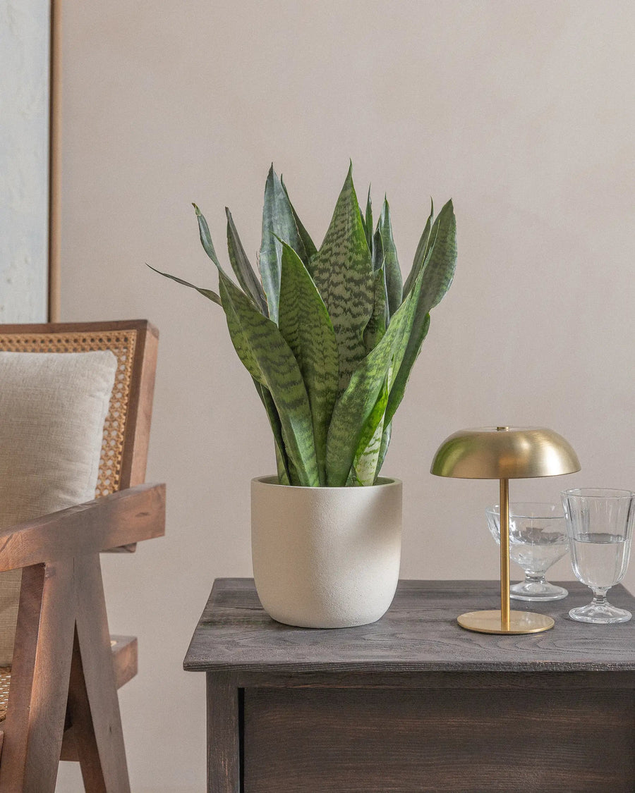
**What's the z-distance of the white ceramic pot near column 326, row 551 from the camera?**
1.52 meters.

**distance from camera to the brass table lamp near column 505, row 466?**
1.48 meters.

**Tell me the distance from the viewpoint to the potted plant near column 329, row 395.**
1.55 meters.

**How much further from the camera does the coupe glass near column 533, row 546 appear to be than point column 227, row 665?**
0.25 meters.

